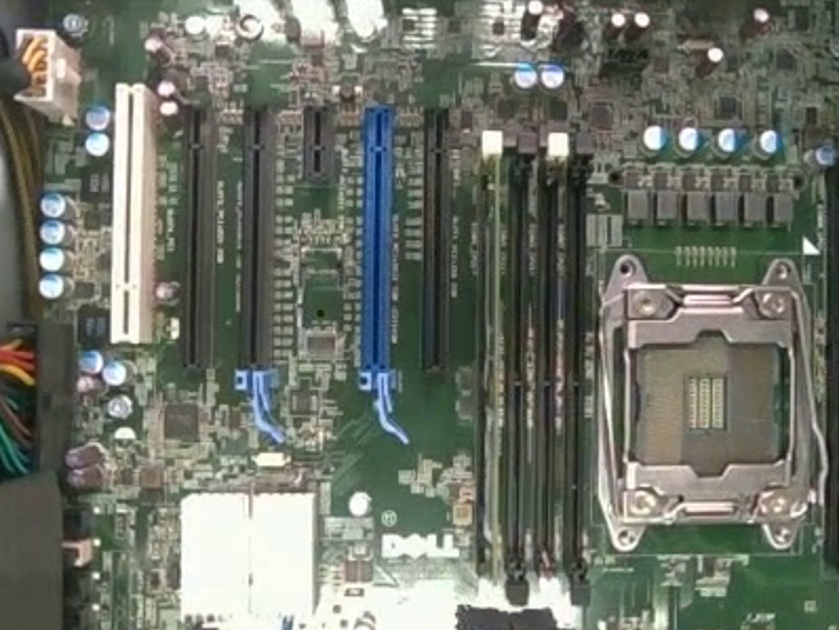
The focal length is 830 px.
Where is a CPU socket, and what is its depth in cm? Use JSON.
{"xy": [707, 411], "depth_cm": 29.1}
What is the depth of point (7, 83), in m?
0.239
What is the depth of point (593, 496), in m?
0.291
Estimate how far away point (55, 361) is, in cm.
26.9
